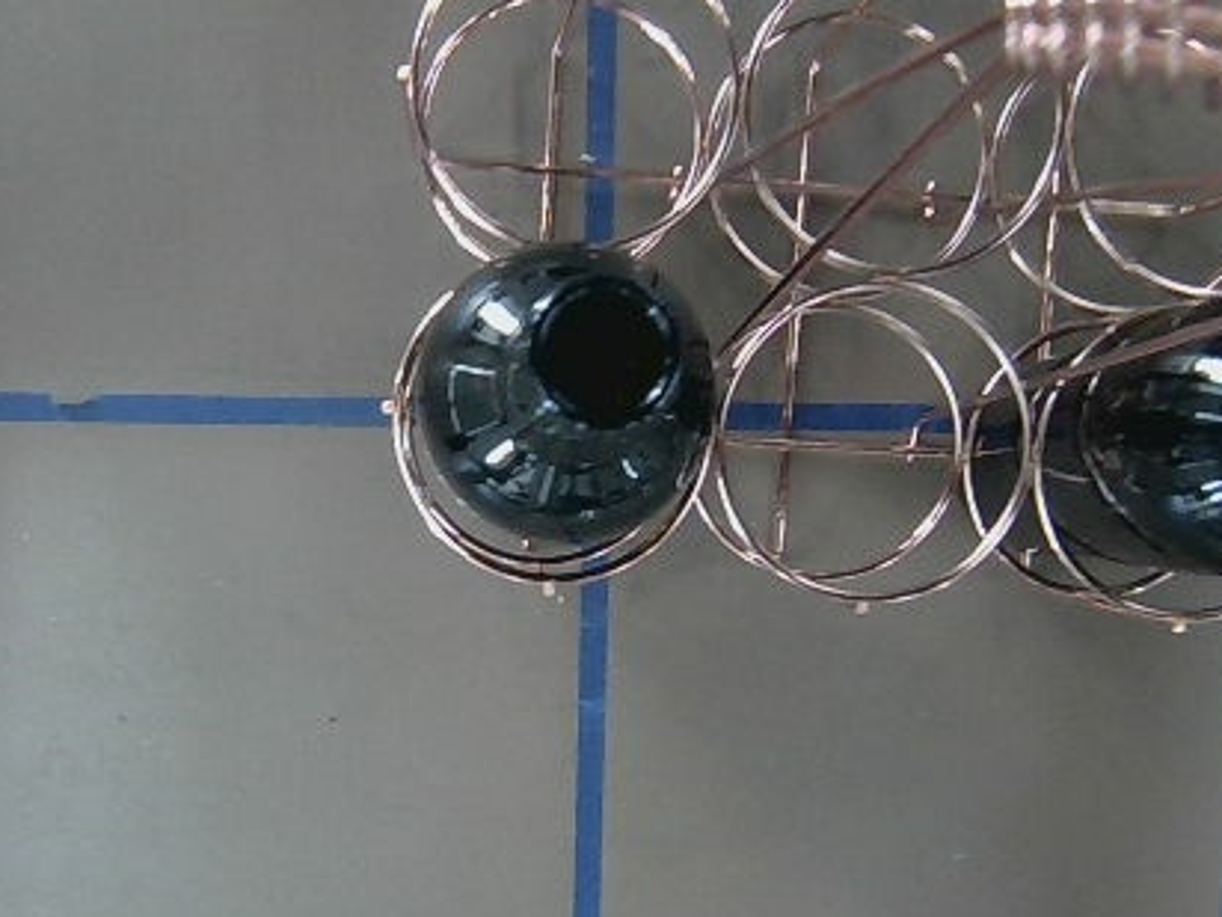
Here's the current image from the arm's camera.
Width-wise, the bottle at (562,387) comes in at 69 mm.
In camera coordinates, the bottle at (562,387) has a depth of 226 mm.
